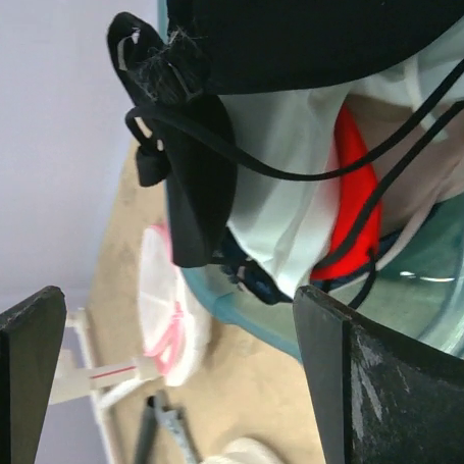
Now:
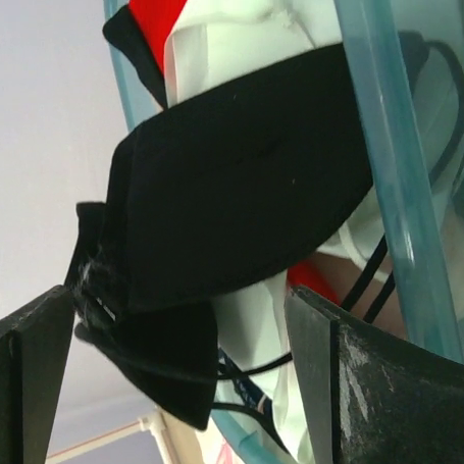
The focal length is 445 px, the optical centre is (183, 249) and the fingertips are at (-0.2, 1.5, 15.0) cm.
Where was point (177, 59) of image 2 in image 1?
out of view
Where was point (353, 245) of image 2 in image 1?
[417, 82]
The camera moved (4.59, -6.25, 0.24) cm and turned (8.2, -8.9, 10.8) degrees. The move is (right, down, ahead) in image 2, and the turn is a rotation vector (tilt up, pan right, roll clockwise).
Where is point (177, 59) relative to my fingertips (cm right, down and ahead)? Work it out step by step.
In image 1: out of view, so can't triangulate
Depth by eye ≈ 20.0 cm
Right of the camera = (x − centre x) × depth ÷ focal length = (177 − 183) × 20.0 ÷ 445 = -0.3 cm
Down from the camera = (y − centre y) × depth ÷ focal length = (59 − 249) × 20.0 ÷ 445 = -8.5 cm
From the fingertips = (right, down, depth) − fingertips = (-0.3, -8.5, 20.0) − (-0.2, 1.5, 15.0) = (-0.1, -10.0, 5.0) cm
If I closed now, would that point be between the fingertips? no
